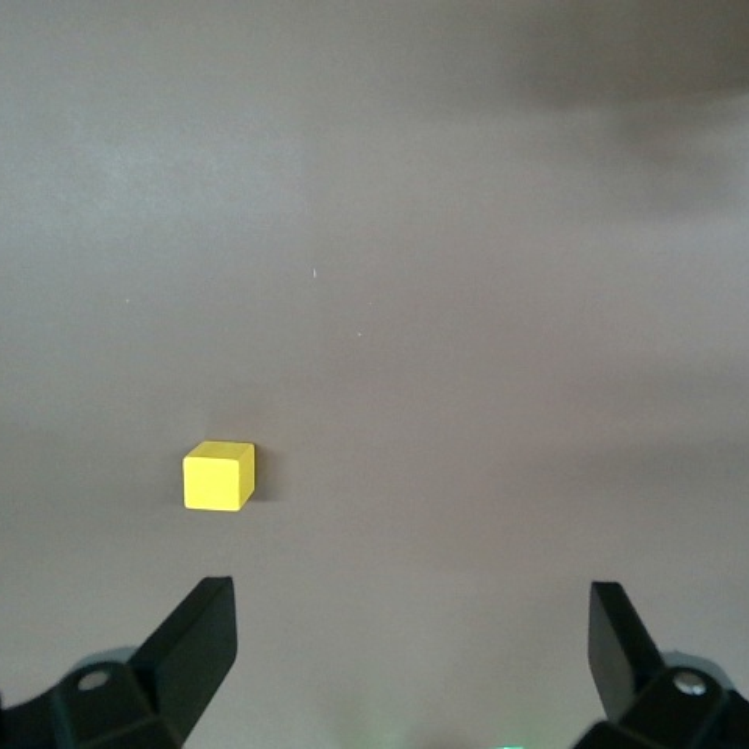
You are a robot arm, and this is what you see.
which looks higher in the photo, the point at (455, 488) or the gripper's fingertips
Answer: The point at (455, 488) is higher in the photo.
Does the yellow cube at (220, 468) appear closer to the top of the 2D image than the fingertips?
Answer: Yes.
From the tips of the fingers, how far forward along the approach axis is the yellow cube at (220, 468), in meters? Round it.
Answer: It's 0.36 meters.
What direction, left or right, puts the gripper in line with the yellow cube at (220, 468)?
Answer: Left for the yellow cube at (220, 468).
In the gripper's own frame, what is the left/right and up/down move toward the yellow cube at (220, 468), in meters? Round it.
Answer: Go 0.19 meters left and 0.06 meters down.
